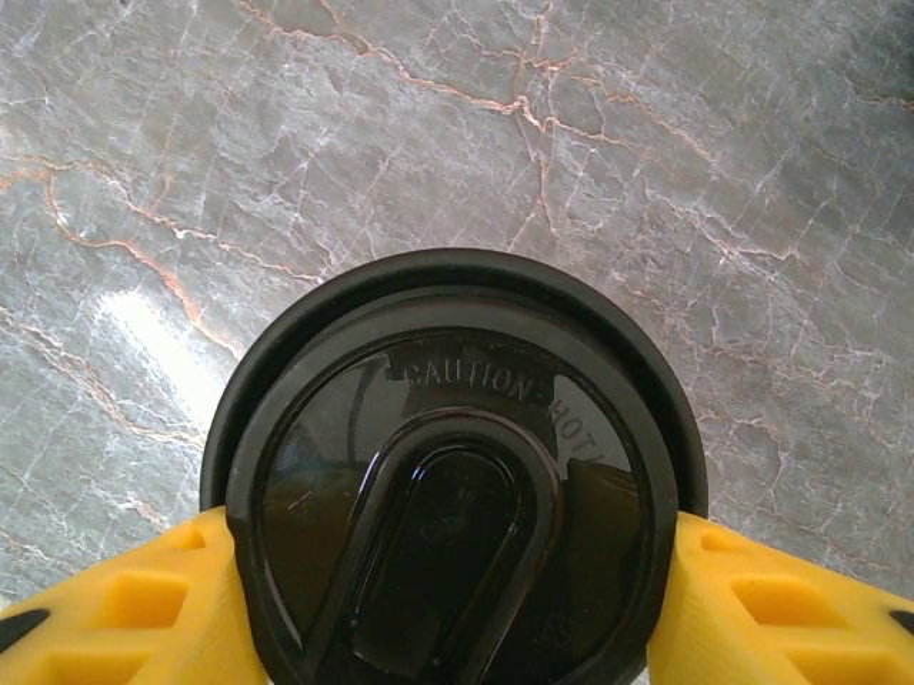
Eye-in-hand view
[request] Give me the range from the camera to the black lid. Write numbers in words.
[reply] Eight centimetres.
